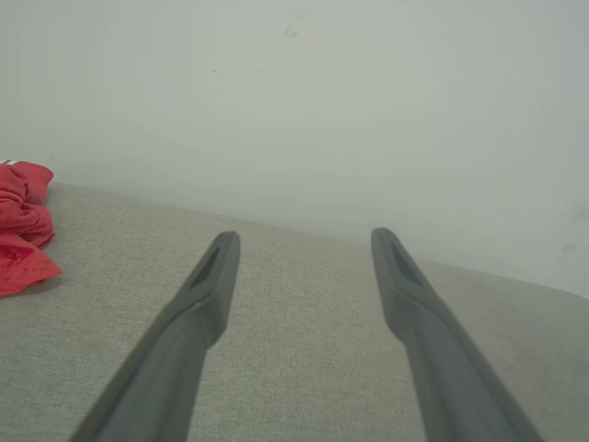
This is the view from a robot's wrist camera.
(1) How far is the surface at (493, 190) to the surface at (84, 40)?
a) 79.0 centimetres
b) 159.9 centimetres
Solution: a) 79.0 centimetres
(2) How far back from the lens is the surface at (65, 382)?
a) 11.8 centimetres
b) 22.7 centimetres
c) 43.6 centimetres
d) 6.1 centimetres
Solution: b) 22.7 centimetres
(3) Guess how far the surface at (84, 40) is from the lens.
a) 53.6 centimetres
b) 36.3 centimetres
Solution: a) 53.6 centimetres
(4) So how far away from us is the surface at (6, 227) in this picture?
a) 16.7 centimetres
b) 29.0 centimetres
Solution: b) 29.0 centimetres
